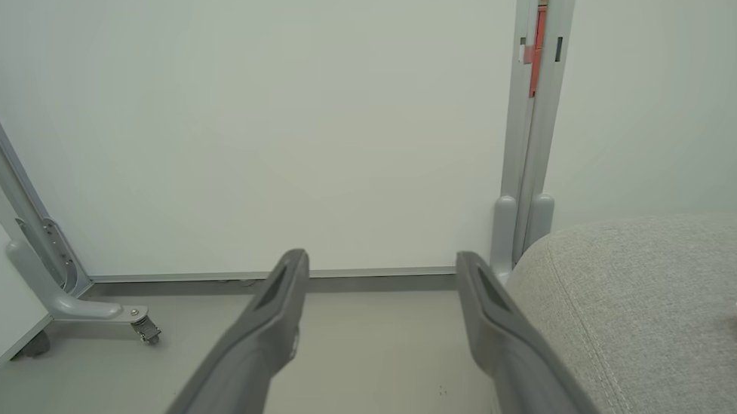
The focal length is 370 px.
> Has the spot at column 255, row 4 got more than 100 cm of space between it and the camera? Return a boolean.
false
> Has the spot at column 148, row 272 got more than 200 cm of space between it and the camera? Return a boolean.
false
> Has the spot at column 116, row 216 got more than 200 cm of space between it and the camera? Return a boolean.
false
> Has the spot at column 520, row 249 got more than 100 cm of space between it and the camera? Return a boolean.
false
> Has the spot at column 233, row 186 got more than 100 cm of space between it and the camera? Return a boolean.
false
